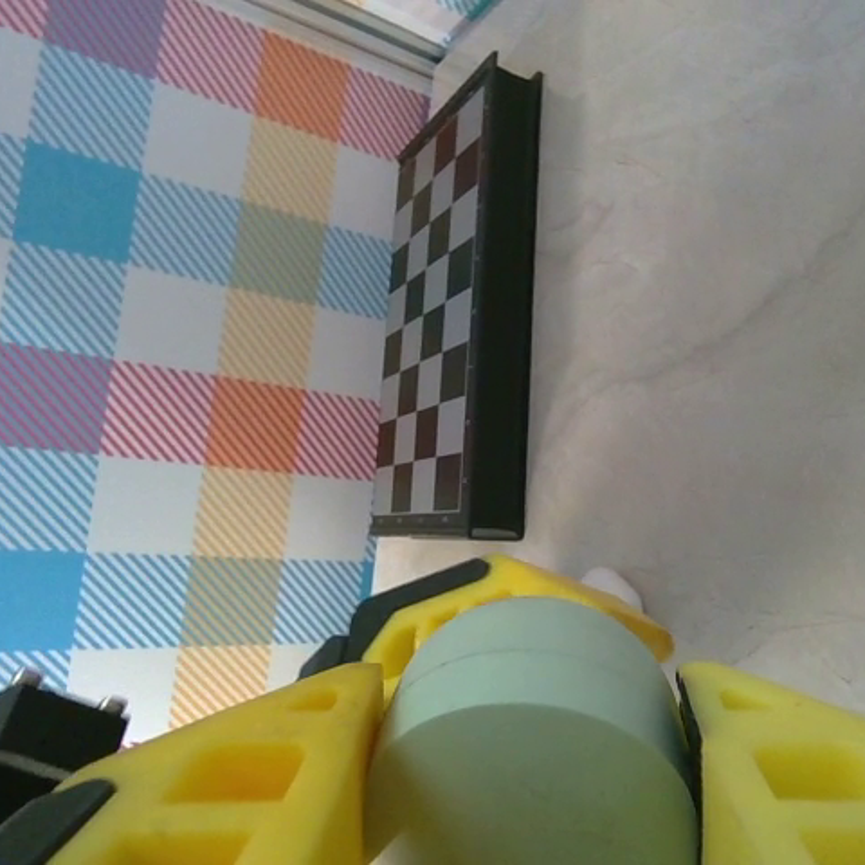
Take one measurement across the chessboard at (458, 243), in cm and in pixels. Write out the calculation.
Real span ≈ 35.2 cm
Edges: (447, 533), (465, 83)
Apparent span = √((465 - 447)² + (533 - 83)²) = 450 px
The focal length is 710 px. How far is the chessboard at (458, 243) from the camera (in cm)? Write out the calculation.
Distance = focal length · real span / apparent span = 710 · 35.2 / 450 = 55.5 cm
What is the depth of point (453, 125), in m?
0.569
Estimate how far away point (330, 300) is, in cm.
74.4
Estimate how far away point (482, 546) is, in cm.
52.9
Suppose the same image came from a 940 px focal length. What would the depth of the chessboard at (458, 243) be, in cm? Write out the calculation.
Distance = focal length · real span / apparent span = 940 · 35.2 / 450 = 73.5 cm
